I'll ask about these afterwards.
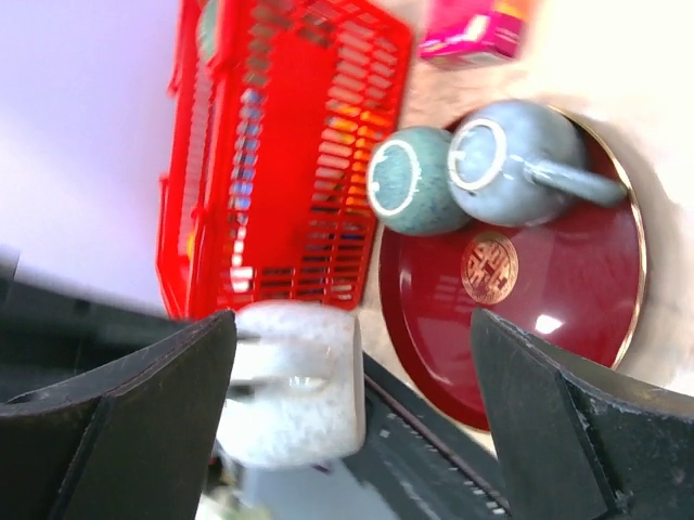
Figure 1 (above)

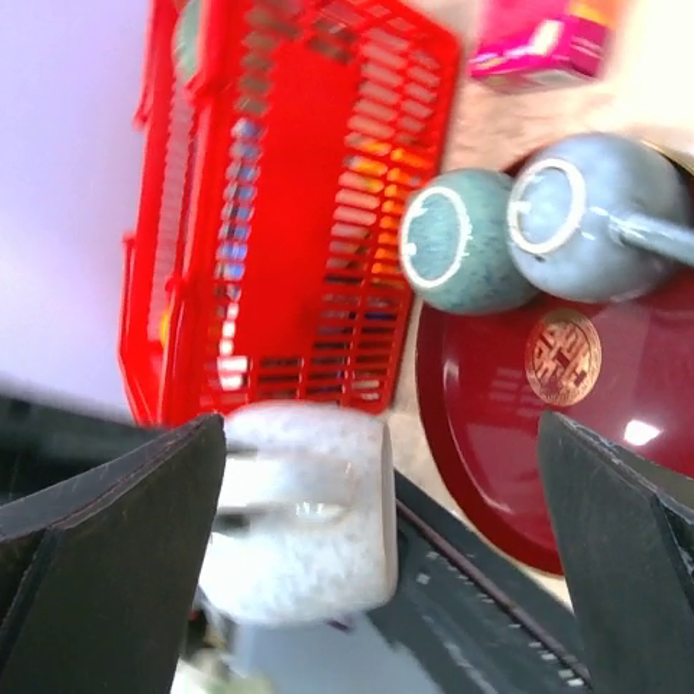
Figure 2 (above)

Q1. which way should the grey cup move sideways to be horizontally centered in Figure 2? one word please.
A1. left

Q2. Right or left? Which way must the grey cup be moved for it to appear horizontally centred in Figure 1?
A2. left

